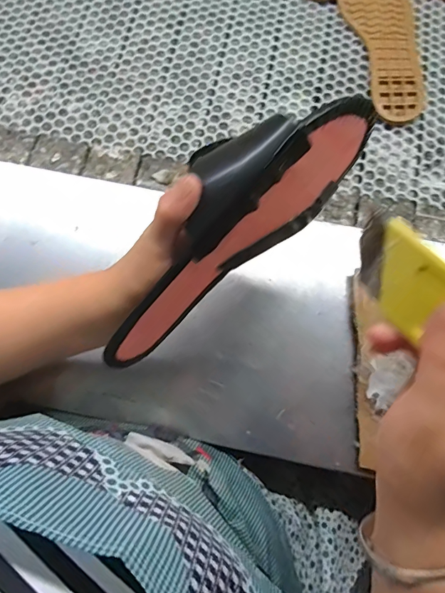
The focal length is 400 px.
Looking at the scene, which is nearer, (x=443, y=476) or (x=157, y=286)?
(x=443, y=476)

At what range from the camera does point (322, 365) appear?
403mm

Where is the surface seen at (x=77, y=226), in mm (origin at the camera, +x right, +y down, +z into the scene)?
(-160, -79, 441)

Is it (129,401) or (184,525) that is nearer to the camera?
(184,525)

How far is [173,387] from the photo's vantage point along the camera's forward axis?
0.415m

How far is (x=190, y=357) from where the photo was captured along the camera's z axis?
0.420 meters

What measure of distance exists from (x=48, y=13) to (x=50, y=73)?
101 millimetres

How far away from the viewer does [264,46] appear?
1.641 feet

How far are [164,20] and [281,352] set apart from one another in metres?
0.461

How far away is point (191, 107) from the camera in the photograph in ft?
1.584

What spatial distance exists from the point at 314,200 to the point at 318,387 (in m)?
0.198

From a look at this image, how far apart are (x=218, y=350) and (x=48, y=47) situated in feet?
1.489

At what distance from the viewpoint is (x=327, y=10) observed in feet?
1.677

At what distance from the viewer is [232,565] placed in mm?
229

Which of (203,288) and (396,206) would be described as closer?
(203,288)

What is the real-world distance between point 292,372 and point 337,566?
198 mm

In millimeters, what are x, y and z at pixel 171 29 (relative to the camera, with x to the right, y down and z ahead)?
(-69, -360, 507)

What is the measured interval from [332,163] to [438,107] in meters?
0.324

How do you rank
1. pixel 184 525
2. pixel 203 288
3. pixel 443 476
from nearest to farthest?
pixel 443 476 < pixel 184 525 < pixel 203 288

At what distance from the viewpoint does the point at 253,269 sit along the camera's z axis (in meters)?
0.422

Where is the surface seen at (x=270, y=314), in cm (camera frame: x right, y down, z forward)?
(4.9, 1.7, 42.0)

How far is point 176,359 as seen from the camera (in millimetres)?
419

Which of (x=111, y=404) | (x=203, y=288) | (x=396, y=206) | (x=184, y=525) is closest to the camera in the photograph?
(x=184, y=525)
